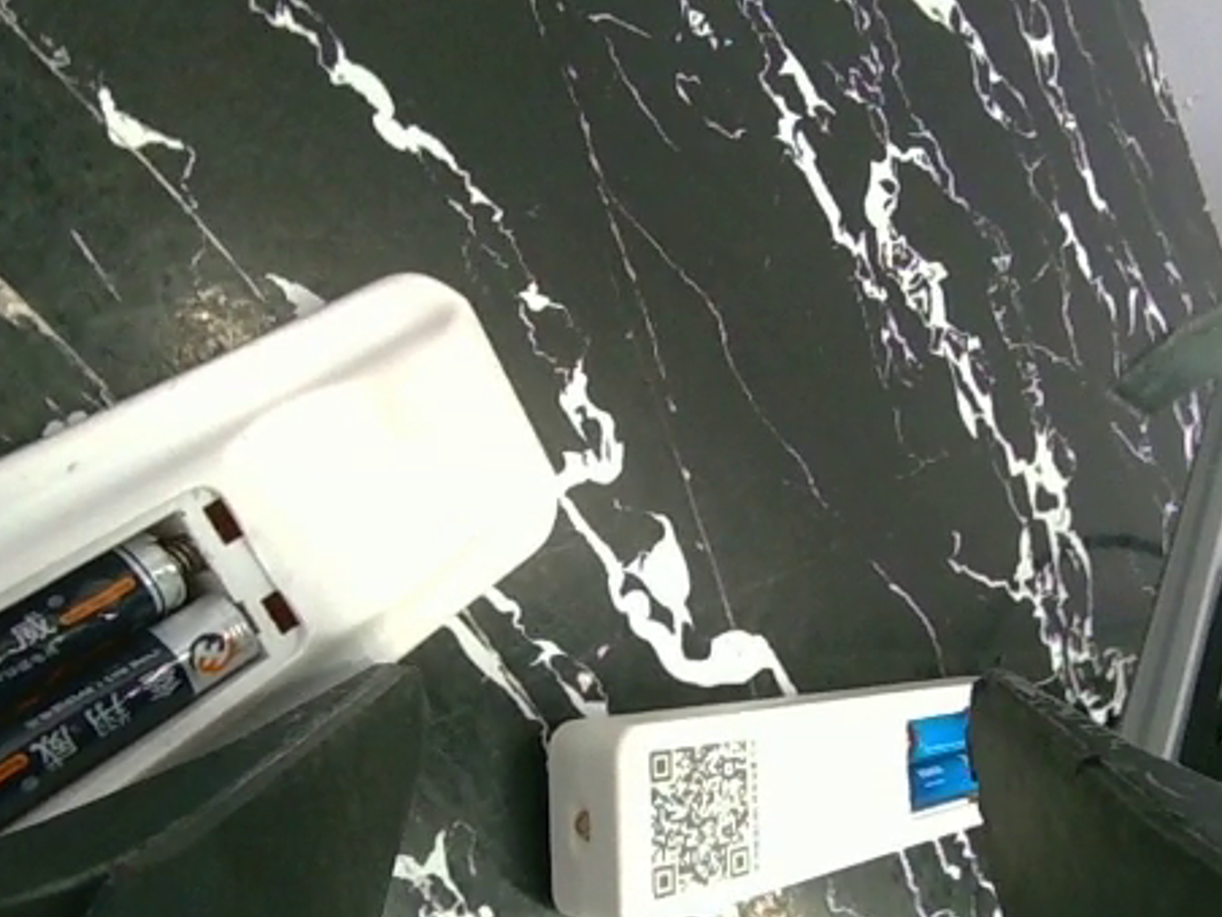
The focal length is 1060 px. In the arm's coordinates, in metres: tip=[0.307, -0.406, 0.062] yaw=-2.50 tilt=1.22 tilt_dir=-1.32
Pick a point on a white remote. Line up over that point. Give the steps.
White remote: pixel (401, 444)
Going straight down, the gripper lands at: (487, 707)
Offset right in the image: about -0.032 m
Offset up in the image: about 0.035 m
Image right, in the arm's axes = (cos(yaw), sin(yaw)) = (cos(-2.50), sin(-2.50)) = (-0.801, -0.598)
Image up, in the arm's axes = (-sin(yaw), cos(yaw)) = (0.598, -0.801)
Move = offset right * image right + offset up * image up = -0.032 * (-0.801, -0.598) + 0.035 * (0.598, -0.801) = (0.047, -0.009) m
Target = tip + move = (0.307, -0.406) + (0.047, -0.009) = (0.354, -0.415) m
Length of the move = sqrt(0.047^2 + (-0.009)^2) = 0.048 m
Already lined up (within 0.02 m)? 0.048 >= 0.02, so no
